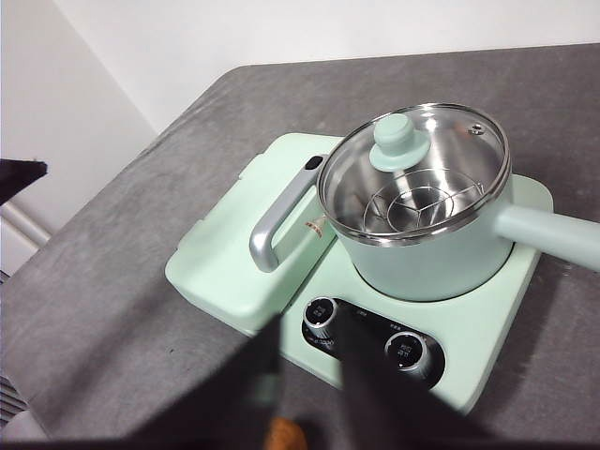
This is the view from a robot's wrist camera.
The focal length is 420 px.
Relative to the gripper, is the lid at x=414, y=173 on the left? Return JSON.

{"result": false}

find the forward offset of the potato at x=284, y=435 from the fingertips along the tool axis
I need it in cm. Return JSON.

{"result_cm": 16}

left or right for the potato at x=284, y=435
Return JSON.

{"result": "left"}

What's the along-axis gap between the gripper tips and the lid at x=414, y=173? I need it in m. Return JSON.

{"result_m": 0.25}

